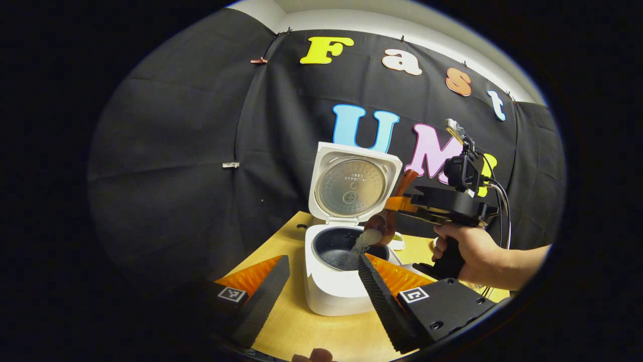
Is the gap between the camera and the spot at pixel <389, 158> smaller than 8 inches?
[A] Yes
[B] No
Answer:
B
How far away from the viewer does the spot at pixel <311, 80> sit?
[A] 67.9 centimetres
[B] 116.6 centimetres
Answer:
A
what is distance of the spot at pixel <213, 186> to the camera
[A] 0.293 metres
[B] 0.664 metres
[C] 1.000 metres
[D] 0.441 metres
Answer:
B
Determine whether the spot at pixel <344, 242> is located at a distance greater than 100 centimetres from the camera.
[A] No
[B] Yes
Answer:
A
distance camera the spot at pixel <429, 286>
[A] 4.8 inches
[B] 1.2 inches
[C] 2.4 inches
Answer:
C
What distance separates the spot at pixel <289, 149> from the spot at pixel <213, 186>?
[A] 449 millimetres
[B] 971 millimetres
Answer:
A
